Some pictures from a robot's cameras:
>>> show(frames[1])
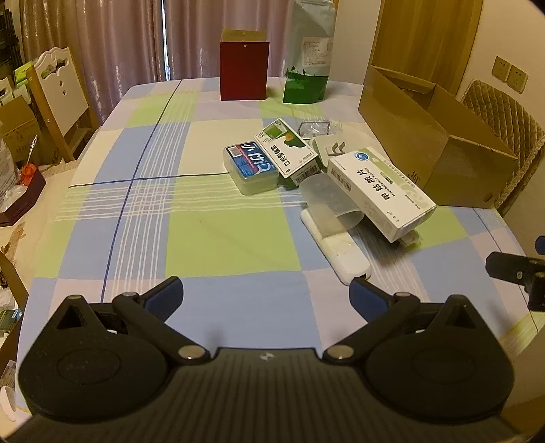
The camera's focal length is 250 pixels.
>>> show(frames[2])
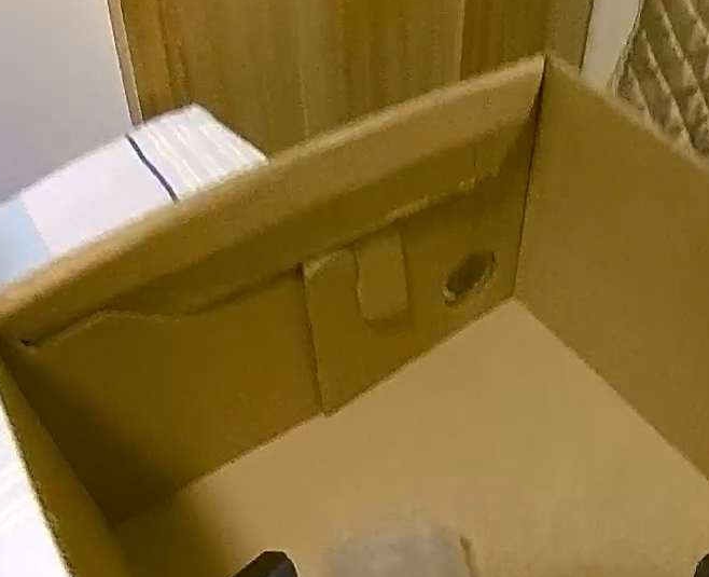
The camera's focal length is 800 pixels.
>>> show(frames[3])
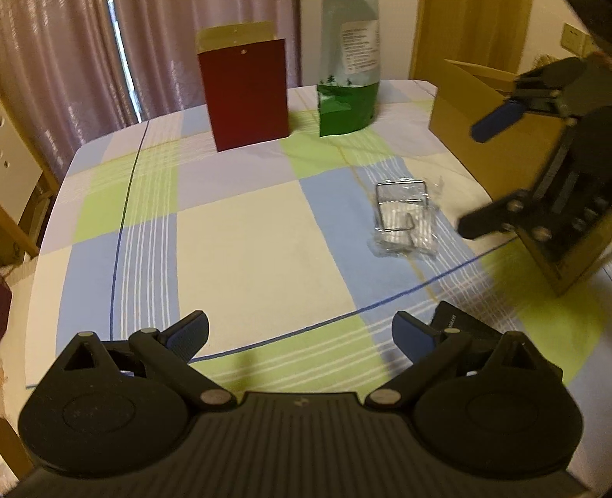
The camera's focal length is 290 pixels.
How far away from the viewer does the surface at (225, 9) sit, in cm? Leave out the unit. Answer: 89.3
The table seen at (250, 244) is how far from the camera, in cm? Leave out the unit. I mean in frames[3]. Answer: 28.3
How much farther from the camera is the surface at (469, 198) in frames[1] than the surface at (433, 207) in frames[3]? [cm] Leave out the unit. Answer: 6.0
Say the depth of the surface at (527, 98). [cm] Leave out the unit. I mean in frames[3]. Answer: 13.6
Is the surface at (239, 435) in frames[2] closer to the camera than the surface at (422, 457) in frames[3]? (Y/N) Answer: N.
